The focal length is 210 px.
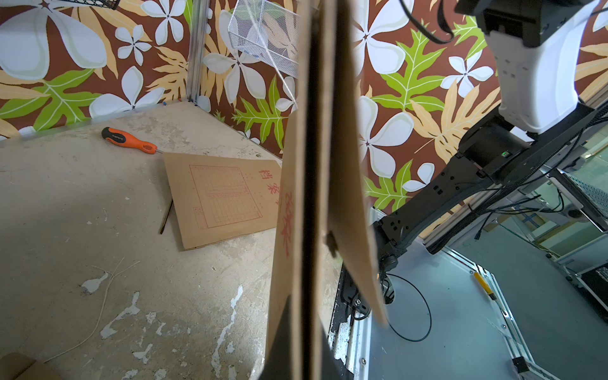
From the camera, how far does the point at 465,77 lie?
52.9cm

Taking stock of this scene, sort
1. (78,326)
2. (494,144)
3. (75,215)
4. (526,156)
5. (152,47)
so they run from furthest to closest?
1. (152,47)
2. (75,215)
3. (494,144)
4. (526,156)
5. (78,326)

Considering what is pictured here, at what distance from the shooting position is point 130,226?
15.60 inches

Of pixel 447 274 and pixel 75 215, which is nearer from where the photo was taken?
pixel 75 215

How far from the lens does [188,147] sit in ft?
1.998

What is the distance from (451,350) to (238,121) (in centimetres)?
91.6

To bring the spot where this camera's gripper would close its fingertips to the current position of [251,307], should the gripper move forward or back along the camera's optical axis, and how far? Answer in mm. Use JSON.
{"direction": "forward", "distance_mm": 292}

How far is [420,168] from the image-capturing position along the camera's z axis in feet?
2.197

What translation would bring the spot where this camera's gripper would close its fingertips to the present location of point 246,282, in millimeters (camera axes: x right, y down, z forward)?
(-108, 124, 320)

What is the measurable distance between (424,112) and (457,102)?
7.6 centimetres

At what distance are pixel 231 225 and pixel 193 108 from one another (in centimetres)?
49.3

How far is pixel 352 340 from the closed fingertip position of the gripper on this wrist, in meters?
0.416

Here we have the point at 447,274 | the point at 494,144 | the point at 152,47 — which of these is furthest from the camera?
the point at 447,274

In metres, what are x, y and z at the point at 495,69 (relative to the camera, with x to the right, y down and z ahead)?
(0.459, -0.261, 0.505)

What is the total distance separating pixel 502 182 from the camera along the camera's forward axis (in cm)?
33.5

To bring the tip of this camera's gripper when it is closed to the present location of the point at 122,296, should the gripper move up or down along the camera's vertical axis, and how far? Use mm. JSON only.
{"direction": "down", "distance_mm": 106}

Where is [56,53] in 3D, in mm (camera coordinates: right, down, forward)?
(-506, -257, 439)

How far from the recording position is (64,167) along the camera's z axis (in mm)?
421

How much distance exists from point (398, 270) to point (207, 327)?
0.510 metres

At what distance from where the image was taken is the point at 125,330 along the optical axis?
0.978ft

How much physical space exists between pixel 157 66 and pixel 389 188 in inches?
32.77

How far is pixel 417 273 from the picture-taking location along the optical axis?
64.0 centimetres

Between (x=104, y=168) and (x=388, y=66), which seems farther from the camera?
(x=388, y=66)

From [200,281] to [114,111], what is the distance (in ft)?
1.806

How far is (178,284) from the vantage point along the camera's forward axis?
36.4 cm

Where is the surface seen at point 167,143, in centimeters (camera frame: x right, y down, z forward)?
(-36.9, -11.2, 58.5)
